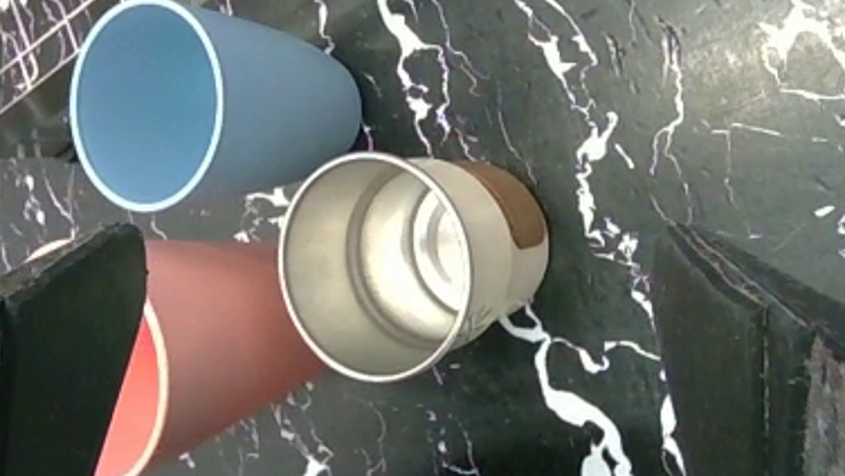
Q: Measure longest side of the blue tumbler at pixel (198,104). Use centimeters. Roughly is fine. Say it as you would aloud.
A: Eleven centimetres
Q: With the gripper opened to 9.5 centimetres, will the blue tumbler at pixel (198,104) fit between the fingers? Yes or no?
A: Yes
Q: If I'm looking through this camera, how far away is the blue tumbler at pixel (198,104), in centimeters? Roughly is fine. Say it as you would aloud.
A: Thirty-seven centimetres
